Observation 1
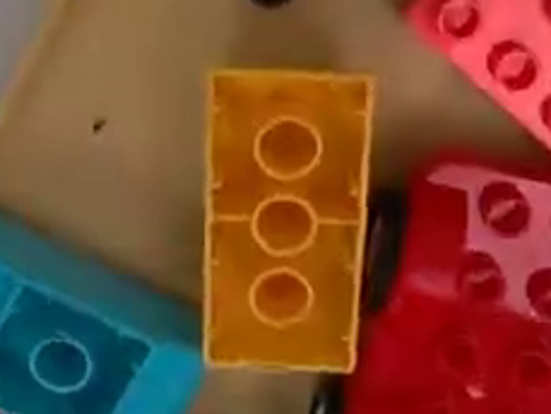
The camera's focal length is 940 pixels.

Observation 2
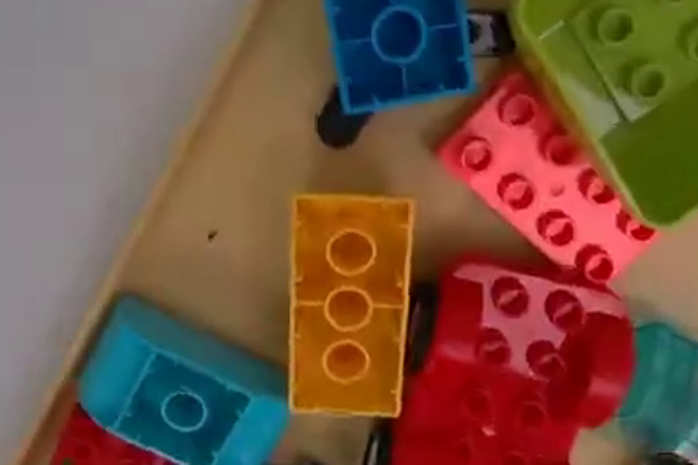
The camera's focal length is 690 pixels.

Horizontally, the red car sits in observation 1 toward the right.
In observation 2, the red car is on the right.
